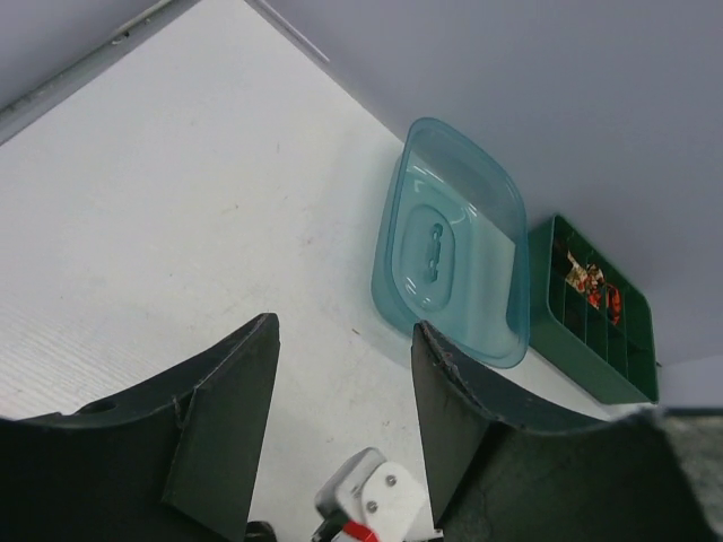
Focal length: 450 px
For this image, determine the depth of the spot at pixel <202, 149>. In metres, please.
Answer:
0.505 m.
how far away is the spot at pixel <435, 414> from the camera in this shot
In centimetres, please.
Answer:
10.4 cm.
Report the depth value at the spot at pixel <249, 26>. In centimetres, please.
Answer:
61.6 cm.
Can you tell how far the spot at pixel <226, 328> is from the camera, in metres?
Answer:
0.448 m.
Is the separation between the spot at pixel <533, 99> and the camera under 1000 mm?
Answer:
Yes.
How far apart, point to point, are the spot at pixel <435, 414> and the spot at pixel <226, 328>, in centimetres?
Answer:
37.7 cm.
